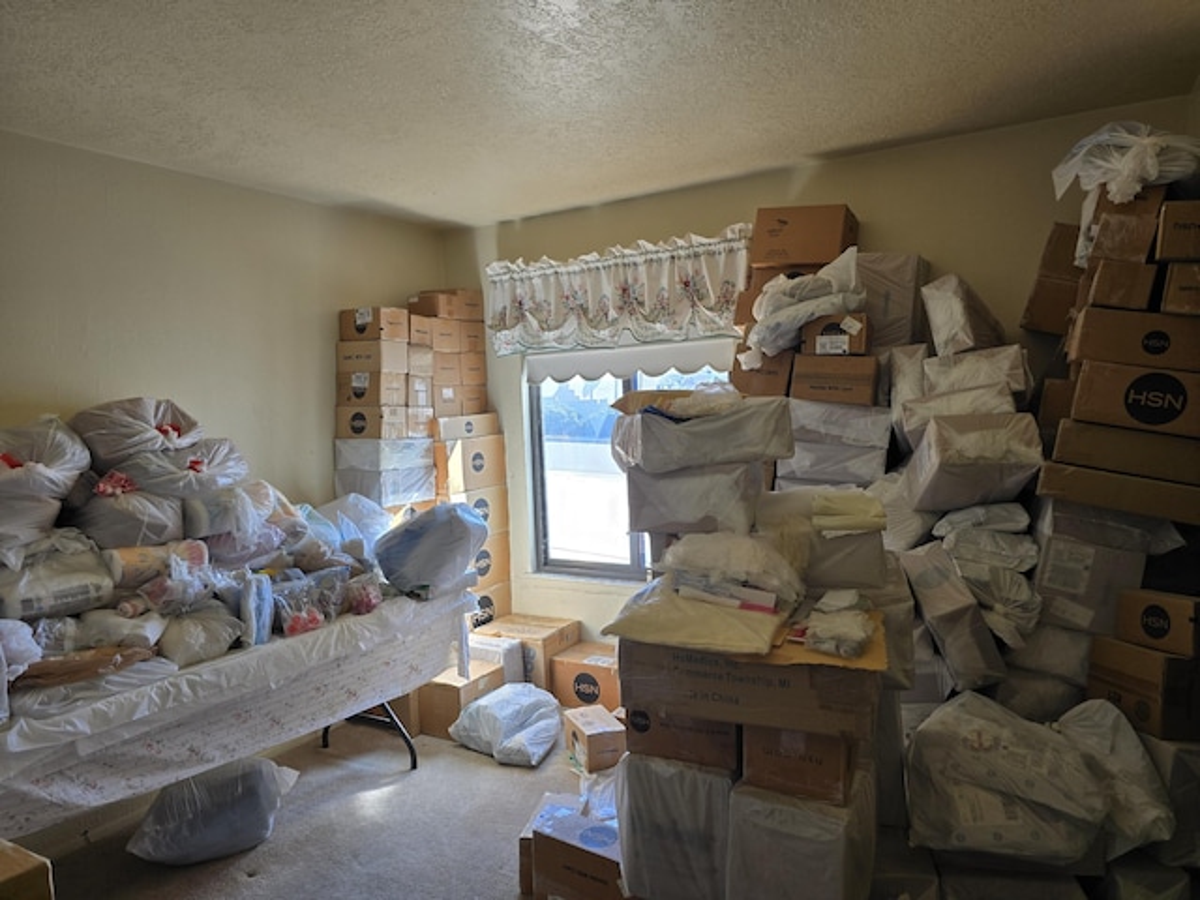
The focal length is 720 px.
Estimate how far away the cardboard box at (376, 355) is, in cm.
354.7
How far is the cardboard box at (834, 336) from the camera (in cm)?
271.7
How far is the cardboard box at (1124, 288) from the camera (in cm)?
211.7
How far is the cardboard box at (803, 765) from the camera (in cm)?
162.6
